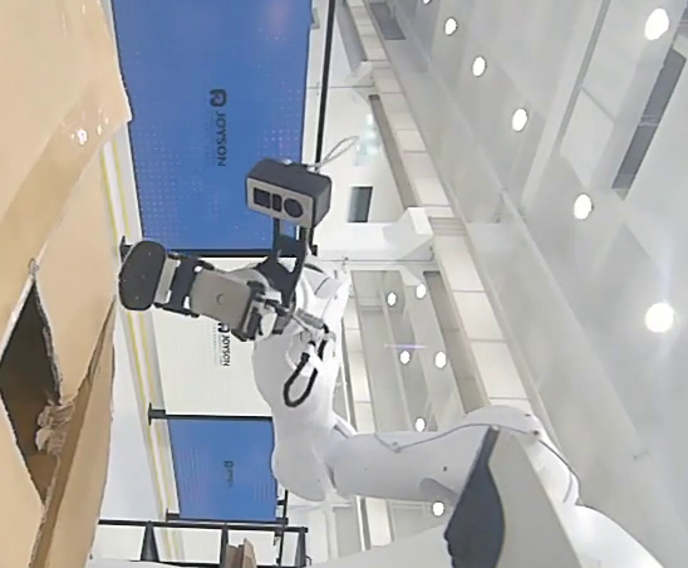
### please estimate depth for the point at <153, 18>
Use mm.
2904 mm.

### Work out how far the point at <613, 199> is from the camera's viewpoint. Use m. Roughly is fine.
5.74 m.

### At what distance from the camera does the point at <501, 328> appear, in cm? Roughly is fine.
643 cm.

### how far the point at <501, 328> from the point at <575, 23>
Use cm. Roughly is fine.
265 cm.

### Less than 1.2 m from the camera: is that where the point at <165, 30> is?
No.

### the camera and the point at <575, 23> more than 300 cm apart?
Yes.

